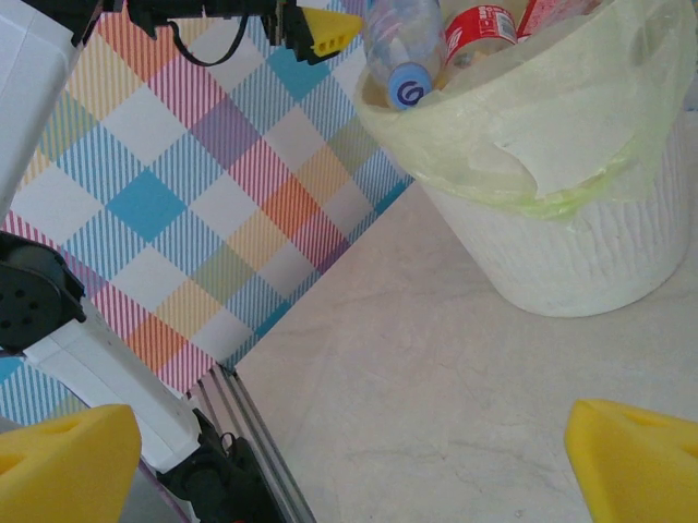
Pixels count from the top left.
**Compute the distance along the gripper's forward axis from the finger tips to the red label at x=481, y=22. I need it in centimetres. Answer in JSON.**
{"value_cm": 32.8}

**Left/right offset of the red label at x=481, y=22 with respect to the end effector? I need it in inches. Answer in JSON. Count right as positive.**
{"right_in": 4.3}

